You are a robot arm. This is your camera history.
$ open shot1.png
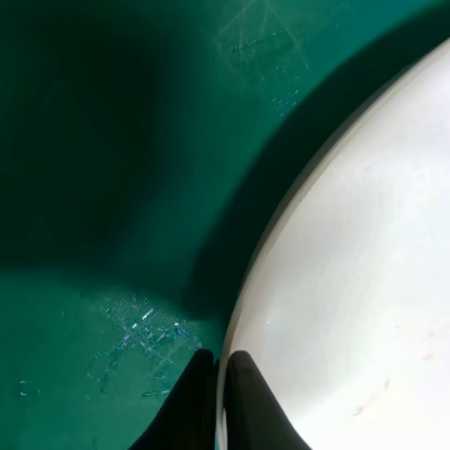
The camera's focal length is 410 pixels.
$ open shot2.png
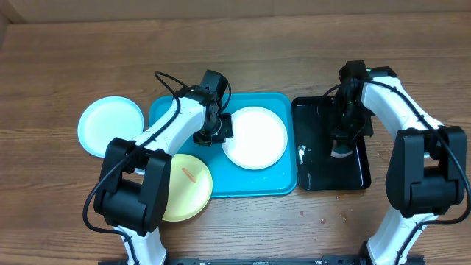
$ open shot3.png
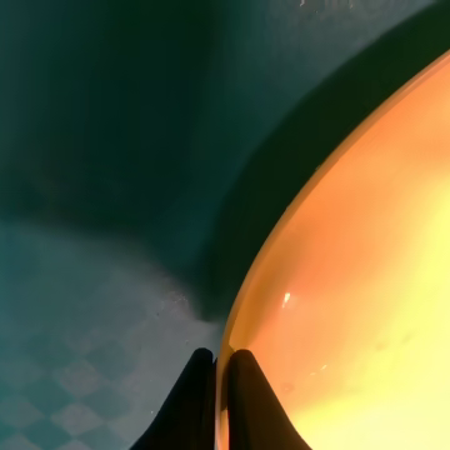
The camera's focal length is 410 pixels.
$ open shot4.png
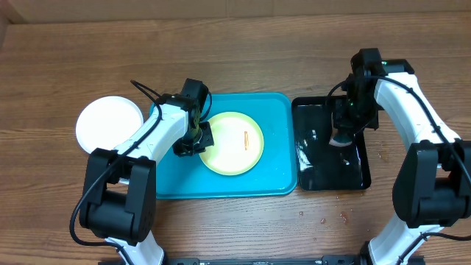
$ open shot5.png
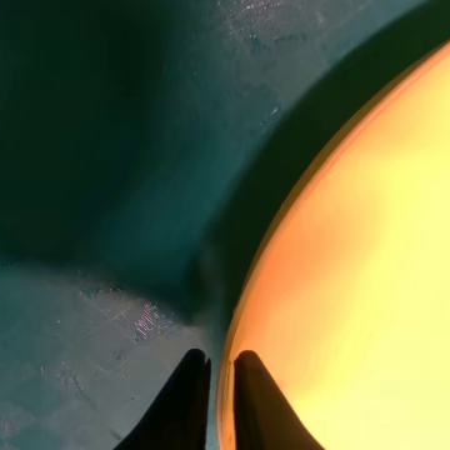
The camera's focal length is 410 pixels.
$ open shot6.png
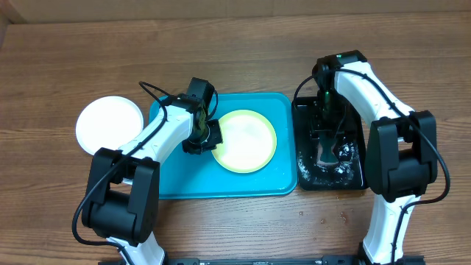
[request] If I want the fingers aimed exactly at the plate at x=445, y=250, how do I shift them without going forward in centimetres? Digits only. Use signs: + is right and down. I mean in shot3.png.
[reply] +6.2, -1.7
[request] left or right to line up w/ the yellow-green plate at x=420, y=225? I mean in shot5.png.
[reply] right
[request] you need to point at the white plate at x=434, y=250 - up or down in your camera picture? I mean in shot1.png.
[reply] up
